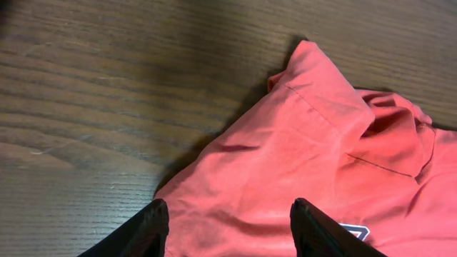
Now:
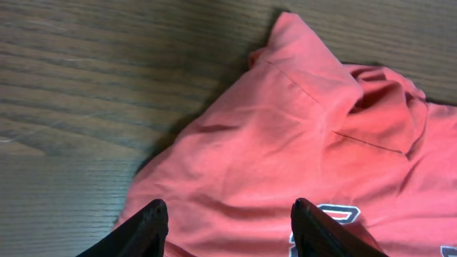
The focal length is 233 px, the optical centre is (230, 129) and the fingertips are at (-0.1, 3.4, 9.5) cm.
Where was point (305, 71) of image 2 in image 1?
[322, 97]
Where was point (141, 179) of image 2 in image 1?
[164, 194]
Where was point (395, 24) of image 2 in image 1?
[403, 53]
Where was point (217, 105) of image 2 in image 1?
[238, 125]
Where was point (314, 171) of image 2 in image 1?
[327, 191]
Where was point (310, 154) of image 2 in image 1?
[324, 175]
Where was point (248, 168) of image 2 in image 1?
[265, 186]
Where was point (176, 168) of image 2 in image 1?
[198, 185]
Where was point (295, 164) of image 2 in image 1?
[310, 184]
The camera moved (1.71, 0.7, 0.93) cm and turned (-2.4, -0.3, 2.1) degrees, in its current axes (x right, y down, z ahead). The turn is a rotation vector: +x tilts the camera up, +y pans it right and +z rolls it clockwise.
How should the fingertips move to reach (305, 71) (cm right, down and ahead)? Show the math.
Match in image 1: (322, 97)
Lens distortion: small
Without the rotation = (322, 97) rotated by (2.4, 0.3, -2.1) degrees = (323, 84)
Shift in x = 323 - 305 = 18 px
Pixels from centre = 323 - 230 = 93 px
Depth = (focal length * move right - pixels from centre * move ahead) / shift = (233 * 1.71 - 93 * 0.93) / 18 = (398.43 - 86.49) / 18 = 311.94 / 18 = 17.3 cm
Right of the camera = (x - centre x) * depth / focal length = (305 - 230) * 17.3 / 233 = 5.6 cm
Down from the camera = (y - centre y) * depth / focal length = (71 - 129) * 17.3 / 233 = -4.3 cm
Offset = (right, down, depth) - fingertips = (5.6, -4.3, 17.3) - (-0.1, 3.4, 9.5) = (5.7, -7.7, 7.8) cm
Between the fingers? no
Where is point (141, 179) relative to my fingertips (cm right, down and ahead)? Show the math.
Match in image 1: (164, 194)
Lens distortion: small
Without the rotation = (164, 194) rotated by (2.4, 0.3, -2.1) degrees = (168, 186)
Shift in x = 168 - 141 = 27 px
Pixels from centre = 168 - 230 = -62 px
Depth = (focal length * move right - pixels from centre * move ahead) / shift = (233 * 1.71 - (-62) * 0.93) / 27 = (398.43 - (-57.66)) / 27 = 456.09 / 27 = 16.9 cm
Right of the camera = (x - centre x) * depth / focal length = (141 - 230) * 16.9 / 233 = -6.5 cm
Down from the camera = (y - centre y) * depth / focal length = (179 - 129) * 16.9 / 233 = 3.6 cm
Offset = (right, down, depth) - fingertips = (-6.5, 3.6, 16.9) - (-0.1, 3.4, 9.5) = (-6.4, 0.2, 7.4) cm
Between the fingers? no
